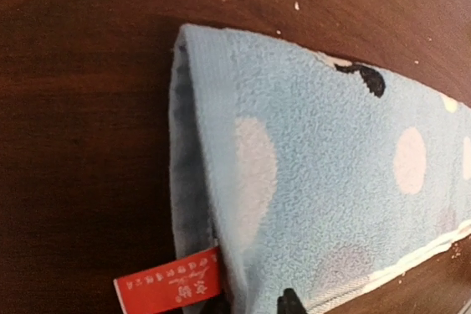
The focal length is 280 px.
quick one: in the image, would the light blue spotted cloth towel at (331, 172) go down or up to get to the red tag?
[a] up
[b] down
b

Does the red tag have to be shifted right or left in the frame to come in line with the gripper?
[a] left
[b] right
b

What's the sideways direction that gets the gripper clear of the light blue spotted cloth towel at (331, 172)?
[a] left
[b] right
a

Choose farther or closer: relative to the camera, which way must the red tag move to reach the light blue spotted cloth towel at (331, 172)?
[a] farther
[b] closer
a

